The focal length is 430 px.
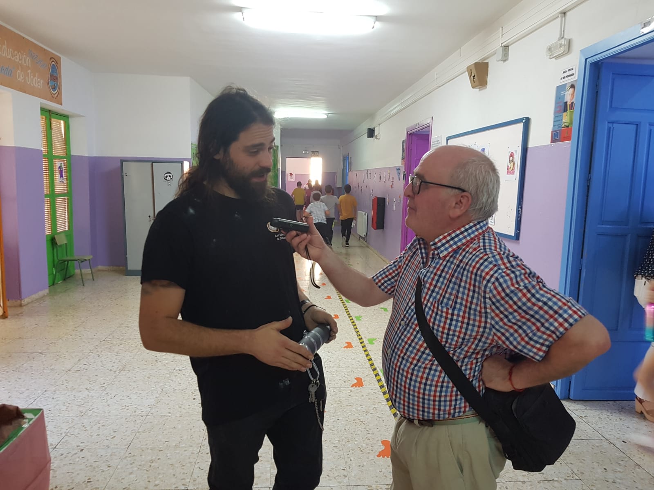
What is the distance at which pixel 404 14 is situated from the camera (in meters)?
3.88

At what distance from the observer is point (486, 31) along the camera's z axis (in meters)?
4.20

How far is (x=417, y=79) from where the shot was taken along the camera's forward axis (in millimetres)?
6395

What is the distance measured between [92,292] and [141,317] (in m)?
5.17

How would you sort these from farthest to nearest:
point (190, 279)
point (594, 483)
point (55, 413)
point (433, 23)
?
point (433, 23)
point (55, 413)
point (594, 483)
point (190, 279)

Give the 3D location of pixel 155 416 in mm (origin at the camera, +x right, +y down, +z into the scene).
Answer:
(-1092, 1095, 2730)

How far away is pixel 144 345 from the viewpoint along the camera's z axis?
48.1 inches

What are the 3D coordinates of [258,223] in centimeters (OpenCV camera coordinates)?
(-22, -7, 137)

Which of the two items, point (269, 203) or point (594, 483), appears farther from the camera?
point (594, 483)

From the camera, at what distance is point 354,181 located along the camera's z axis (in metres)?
12.7

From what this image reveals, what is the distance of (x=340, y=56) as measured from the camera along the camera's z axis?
5230 millimetres

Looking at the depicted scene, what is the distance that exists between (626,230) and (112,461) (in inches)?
135

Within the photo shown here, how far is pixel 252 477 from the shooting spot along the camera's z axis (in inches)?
55.5

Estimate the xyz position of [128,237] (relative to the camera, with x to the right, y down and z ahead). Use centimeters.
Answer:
(-308, -11, 662)

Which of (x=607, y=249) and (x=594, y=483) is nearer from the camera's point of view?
(x=594, y=483)

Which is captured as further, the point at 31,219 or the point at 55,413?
the point at 31,219

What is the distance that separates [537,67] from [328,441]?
3.15 meters

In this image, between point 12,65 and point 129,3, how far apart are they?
1843 millimetres

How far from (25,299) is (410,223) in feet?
17.5

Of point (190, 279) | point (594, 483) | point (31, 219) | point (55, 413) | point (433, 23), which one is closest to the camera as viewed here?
point (190, 279)

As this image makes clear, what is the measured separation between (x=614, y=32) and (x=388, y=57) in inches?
120

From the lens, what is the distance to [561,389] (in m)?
3.08

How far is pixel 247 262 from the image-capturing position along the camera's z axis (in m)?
1.31
